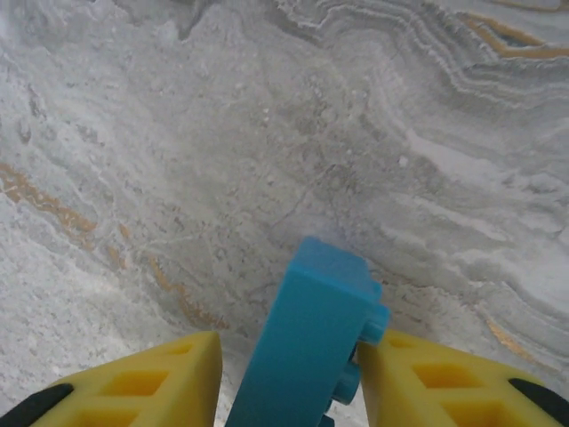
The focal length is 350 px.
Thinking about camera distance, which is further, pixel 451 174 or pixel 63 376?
pixel 63 376

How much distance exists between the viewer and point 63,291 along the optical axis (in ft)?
0.39

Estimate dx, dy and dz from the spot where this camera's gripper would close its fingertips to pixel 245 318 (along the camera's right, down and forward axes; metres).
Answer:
(-0.014, -0.003, 0.015)

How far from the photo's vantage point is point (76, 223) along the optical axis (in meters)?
0.12

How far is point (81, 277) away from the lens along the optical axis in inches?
4.61

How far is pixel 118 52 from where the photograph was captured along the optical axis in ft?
0.34

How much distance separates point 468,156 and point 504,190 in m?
0.01

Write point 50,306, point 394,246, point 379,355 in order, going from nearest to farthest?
point 379,355, point 394,246, point 50,306

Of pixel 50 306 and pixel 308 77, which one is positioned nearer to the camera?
pixel 308 77

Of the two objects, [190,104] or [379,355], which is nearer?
[379,355]

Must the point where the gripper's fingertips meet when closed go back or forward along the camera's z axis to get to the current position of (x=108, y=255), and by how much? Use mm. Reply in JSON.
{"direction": "forward", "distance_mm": 21}

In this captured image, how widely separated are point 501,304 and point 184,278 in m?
0.09

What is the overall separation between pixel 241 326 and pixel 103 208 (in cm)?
5.9

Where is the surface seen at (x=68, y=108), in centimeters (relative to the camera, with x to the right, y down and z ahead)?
(-6.9, -3.4, 11.0)

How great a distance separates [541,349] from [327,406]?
0.07 meters

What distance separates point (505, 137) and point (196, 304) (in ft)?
0.33

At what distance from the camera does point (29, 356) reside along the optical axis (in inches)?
4.92

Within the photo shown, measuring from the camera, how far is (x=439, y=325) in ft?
0.32

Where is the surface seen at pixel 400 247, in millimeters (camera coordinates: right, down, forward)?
(32, 10, 98)

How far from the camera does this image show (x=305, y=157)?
0.10 m

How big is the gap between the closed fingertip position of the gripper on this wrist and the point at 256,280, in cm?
2.2

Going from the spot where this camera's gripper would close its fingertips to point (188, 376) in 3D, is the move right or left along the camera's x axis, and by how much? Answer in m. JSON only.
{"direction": "left", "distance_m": 0.021}

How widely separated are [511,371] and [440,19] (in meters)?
0.08

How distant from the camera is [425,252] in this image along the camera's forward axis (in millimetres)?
97

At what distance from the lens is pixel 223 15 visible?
3.87 inches

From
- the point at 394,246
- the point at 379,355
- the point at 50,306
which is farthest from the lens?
the point at 50,306

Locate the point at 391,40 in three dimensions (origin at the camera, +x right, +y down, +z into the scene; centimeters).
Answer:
(2.8, -4.6, 9.2)
